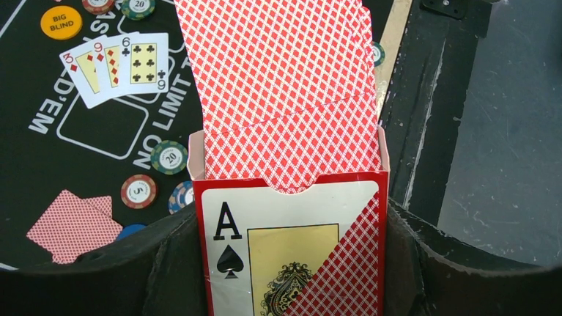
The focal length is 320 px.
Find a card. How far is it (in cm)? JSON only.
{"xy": [143, 46], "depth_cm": 42.5}
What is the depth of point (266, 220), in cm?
10.3
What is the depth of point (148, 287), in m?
0.074
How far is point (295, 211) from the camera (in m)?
0.104
